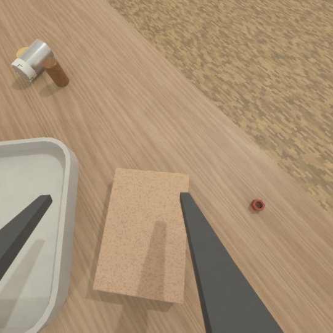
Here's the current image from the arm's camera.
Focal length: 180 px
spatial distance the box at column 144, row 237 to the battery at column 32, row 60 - 26.0 cm.
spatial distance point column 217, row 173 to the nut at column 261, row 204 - 4.7 cm.
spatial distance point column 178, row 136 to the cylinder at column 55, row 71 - 16.9 cm.
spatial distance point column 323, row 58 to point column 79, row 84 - 142.9 cm.
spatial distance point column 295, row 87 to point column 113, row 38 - 112.2 cm.
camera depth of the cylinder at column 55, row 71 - 20.4 cm.
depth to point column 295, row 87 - 103.1 cm.
